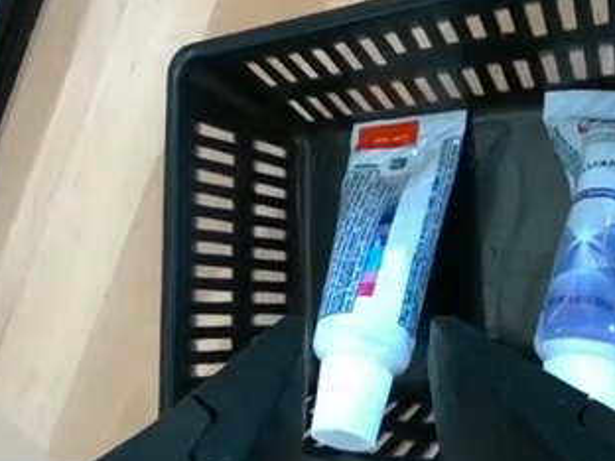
Query: What is the distance between the camera and point (x=129, y=36) in inches? Tell me briefly.
Result: Depth: 10.4 inches.
Query: checking depth order, point (x=265, y=351) or point (x=81, y=85) nearer the camera? Tell me briefly.
Result: That's point (x=265, y=351).
Query: What's the depth to point (x=129, y=180) in inches? Tell me briefly.
Result: Looks like 10.0 inches.
Query: Roughly how far is point (x=129, y=36) from point (x=129, y=180) in the actual scene in inches? Tell me briefly.
Result: Roughly 2.4 inches.
Query: Relative to the camera, is point (x=531, y=438) nearer than point (x=306, y=452)?
Result: Yes
Query: What distance separates point (x=129, y=404) from the camera in inches? Tell me briefly.
Result: I'd estimate 9.6 inches.
Query: Could you work out the distance between point (x=81, y=85) and point (x=306, y=452) in inches? Tell me briefly.
Result: Straight line: 7.7 inches.
